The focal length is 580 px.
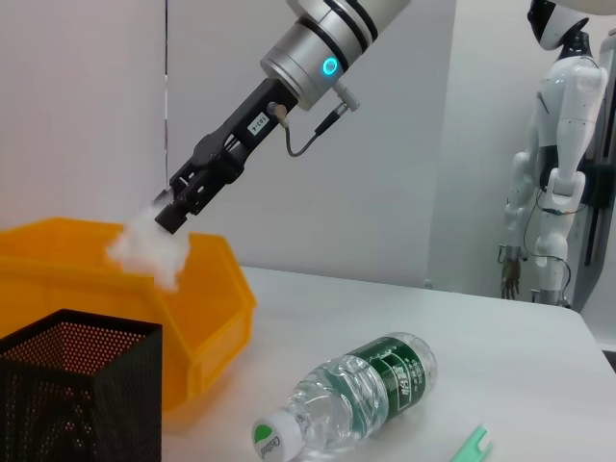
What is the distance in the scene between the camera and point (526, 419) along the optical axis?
0.489 metres

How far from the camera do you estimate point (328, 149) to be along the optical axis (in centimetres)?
83.1

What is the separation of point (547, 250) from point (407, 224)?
105.6 cm

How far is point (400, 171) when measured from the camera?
81.7 cm

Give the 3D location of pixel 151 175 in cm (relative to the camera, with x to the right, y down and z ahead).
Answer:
(-21.7, -8.4, 85.1)

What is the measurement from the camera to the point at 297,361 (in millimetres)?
571

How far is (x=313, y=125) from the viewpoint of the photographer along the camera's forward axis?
32.59 inches

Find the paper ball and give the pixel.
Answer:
(147, 250)

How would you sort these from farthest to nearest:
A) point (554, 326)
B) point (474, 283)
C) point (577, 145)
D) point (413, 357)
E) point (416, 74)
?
point (474, 283) → point (577, 145) → point (416, 74) → point (554, 326) → point (413, 357)

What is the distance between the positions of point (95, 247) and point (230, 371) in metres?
0.176

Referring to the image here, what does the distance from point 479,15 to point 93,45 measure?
6.439 feet

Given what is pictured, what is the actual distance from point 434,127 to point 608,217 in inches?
54.44

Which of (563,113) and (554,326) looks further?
(563,113)

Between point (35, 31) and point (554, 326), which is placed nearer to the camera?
point (35, 31)

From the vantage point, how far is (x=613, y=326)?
2.038 m

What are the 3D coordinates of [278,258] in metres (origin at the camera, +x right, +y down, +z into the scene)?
(-0.035, 0.037, 0.881)

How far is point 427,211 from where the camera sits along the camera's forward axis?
81.9cm

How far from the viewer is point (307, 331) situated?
64.6 centimetres
